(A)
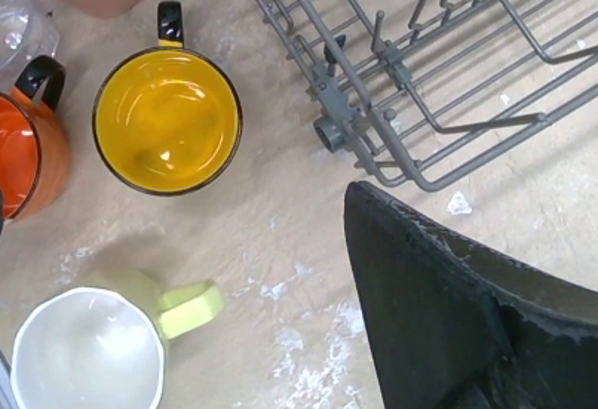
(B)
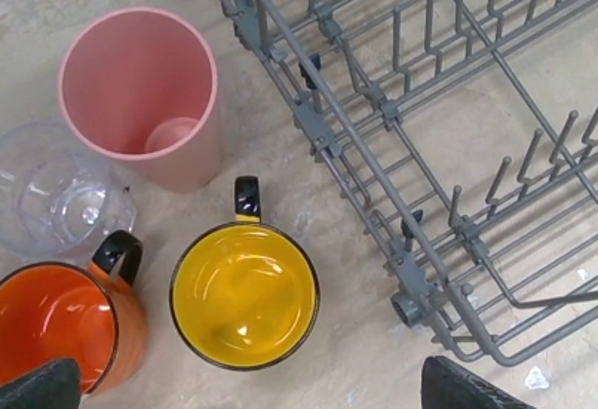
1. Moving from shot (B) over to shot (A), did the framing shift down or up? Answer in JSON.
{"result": "down"}
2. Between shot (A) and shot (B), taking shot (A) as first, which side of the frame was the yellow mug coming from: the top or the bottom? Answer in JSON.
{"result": "the top"}
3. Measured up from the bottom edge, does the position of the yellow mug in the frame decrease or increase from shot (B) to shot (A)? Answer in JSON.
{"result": "increase"}
